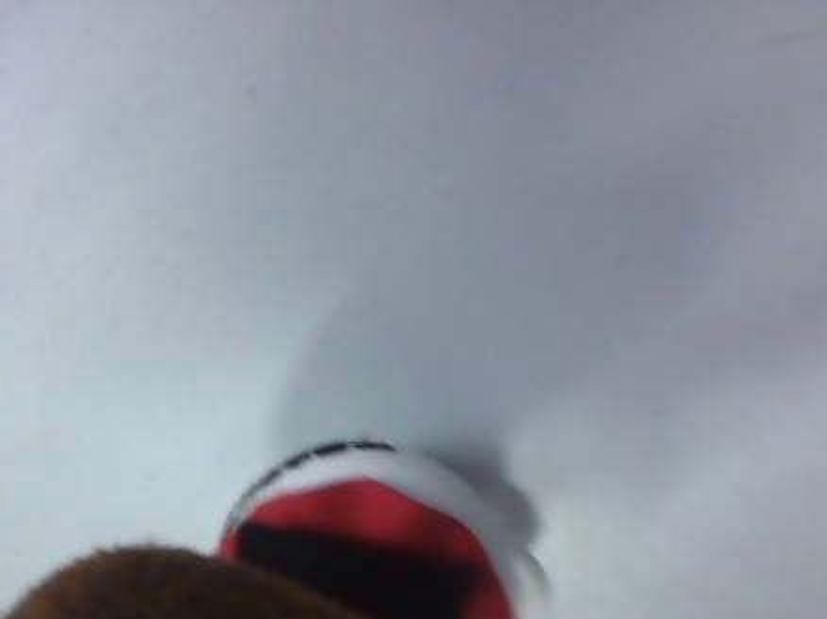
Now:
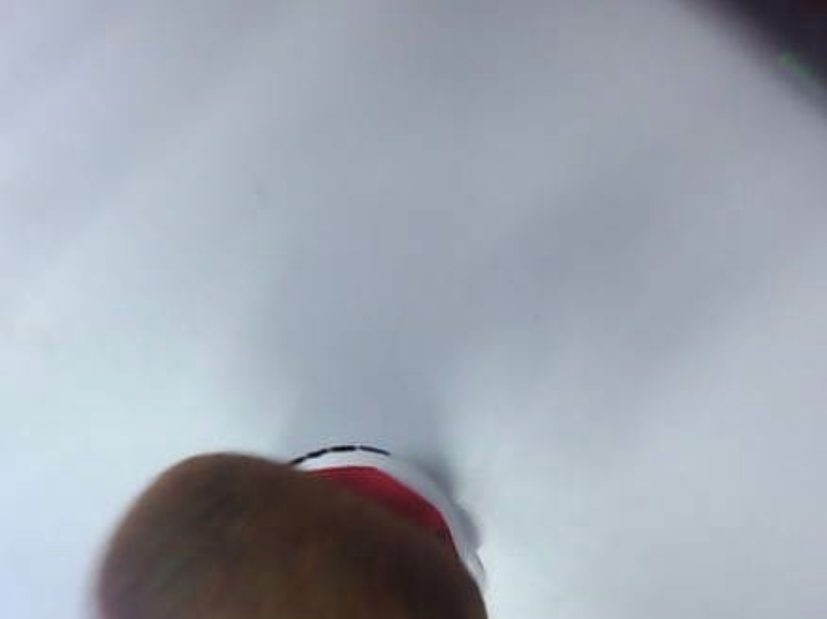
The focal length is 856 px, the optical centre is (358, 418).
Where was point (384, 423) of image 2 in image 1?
[415, 395]
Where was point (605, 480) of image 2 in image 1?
[712, 472]
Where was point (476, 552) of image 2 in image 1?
[535, 559]
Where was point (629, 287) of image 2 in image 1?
[764, 209]
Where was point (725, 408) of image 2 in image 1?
out of view
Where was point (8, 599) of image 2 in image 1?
out of view
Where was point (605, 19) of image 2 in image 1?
out of view
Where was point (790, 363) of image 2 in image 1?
out of view
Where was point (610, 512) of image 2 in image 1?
[717, 513]
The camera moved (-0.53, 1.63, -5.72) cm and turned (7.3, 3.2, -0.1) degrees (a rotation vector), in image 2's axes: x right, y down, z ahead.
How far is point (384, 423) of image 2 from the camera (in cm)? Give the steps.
Match in image 1: (415, 395)
Lens distortion: small
With the camera's turn undone = (415, 395) rotated by (-7.3, -3.2, 0.1) degrees = (367, 504)
Parallax in y = 504 - 423 = 81 px
Pixels from centre = 504 - 418 = 86 px
Depth = (focal length * move down - pixels from centre * move ahead) / parallax = (856 * 1.63 - 86 * (-5.72)) / 81 = (1395.28 - (-491.92)) / 81 = 1887.2 / 81 = 23.3 cm
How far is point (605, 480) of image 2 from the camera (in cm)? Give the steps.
Match in image 1: (712, 472)
Lens distortion: small
With the camera's turn undone = (712, 472) rotated by (-7.3, -3.2, 0.1) degrees = (662, 581)
Parallax in y = 581 - 480 = 101 px
Pixels from centre = 581 - 418 = 163 px
Depth = (focal length * move down - pixels from centre * move ahead) / parallax = (856 * 1.63 - 163 * (-5.72)) / 101 = (1395.28 - (-932.36)) / 101 = 2327.64 / 101 = 23.0 cm
